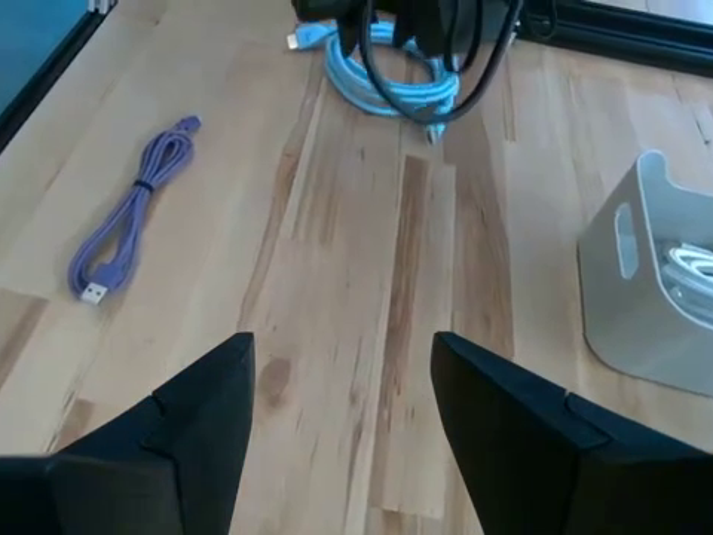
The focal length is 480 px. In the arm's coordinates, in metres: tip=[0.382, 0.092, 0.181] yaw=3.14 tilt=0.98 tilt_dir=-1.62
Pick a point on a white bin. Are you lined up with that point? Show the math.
White bin: at (646, 339)
Where the gripper would land if it went straight down: (301, 503)
Offset right in the image ≈ 0.205 m
Offset up in the image ≈ 0.083 m
Image right, in the arm's axes = (cos(yaw), sin(yaw)) = (cos(3.14), sin(3.14)) = (-1.000, 0.002)
Image up, in the arm's axes = (-sin(yaw), cos(yaw)) = (-0.002, -1.000)
Move = offset right * image right + offset up * image up = 0.205 * (-1.000, 0.002) + 0.083 * (-0.002, -1.000) = (-0.205, -0.083) m
Goal = tip + move = (0.382, 0.092) + (-0.205, -0.083) = (0.177, 0.009) m
Length of the move = sqrt((-0.205)^2 + (-0.083)^2) = 0.221 m
Lined up (within 0.02 m)? 0.221 >= 0.02, so no
